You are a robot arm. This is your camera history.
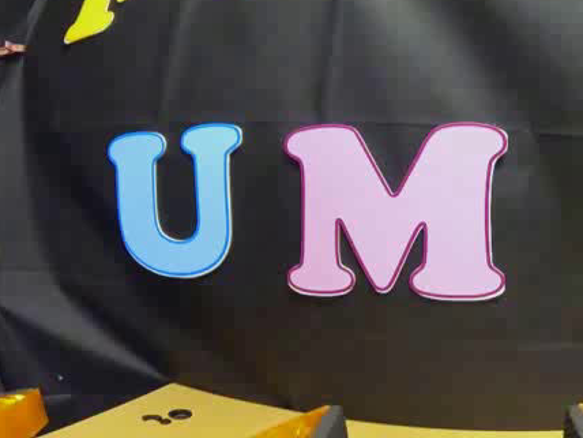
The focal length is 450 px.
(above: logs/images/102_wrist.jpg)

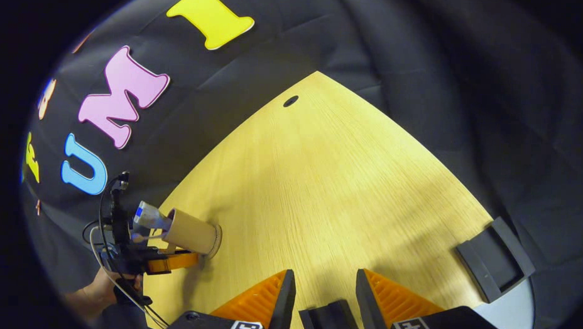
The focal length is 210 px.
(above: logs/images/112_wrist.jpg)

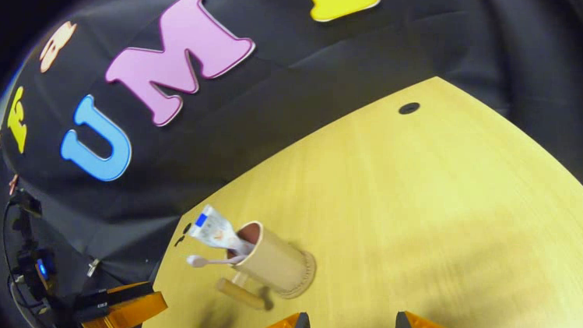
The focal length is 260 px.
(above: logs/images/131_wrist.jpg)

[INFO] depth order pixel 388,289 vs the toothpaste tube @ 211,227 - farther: toothpaste tube @ 211,227
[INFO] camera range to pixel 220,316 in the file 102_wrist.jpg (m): 0.858
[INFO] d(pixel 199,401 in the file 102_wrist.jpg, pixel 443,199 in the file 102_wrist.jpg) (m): 0.723
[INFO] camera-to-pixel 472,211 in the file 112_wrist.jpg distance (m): 0.128
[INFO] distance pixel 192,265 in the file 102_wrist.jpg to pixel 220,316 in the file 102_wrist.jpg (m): 0.126
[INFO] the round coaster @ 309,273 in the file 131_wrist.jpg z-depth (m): 0.341
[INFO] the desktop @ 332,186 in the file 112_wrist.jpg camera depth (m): 0.280
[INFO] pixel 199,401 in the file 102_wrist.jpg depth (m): 0.906
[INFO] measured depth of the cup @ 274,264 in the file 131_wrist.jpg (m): 0.316
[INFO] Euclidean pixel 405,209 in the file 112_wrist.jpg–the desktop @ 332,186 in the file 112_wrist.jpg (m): 0.117
